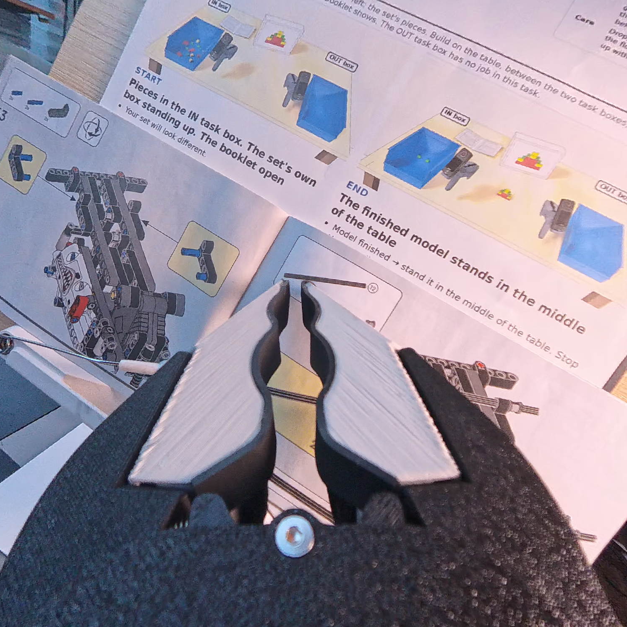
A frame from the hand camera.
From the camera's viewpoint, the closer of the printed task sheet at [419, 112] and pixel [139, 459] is pixel [139, 459].
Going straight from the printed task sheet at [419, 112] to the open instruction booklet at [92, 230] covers 17.5 cm.
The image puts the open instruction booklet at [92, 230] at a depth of 17.7 cm.
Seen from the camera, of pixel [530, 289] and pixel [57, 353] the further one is pixel [57, 353].
